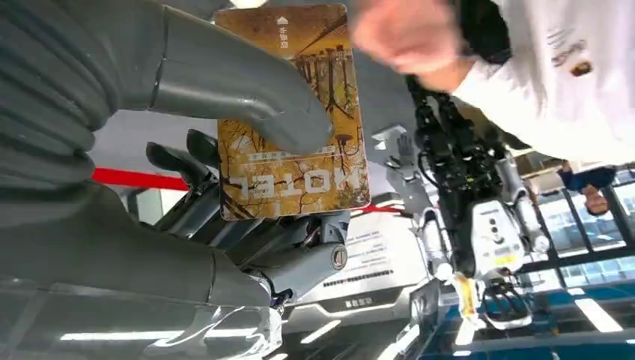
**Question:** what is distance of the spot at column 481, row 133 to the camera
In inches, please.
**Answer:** 79.8

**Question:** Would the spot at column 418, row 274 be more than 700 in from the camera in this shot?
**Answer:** No

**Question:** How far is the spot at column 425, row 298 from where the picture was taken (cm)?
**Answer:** 496.6

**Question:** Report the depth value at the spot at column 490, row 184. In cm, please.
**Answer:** 182.1

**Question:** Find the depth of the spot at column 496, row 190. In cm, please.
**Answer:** 180.7

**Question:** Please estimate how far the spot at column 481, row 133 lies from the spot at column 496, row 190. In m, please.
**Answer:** 0.416

